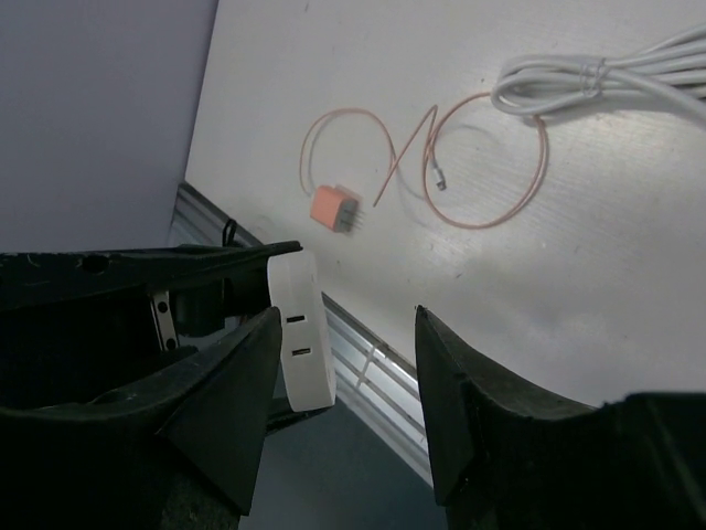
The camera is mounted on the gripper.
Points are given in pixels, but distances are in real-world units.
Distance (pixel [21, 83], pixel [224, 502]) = 690 millimeters
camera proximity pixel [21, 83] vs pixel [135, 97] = Pixel [21, 83]
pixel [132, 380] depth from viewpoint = 198 millimeters
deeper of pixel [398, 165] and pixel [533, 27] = Pixel [398, 165]
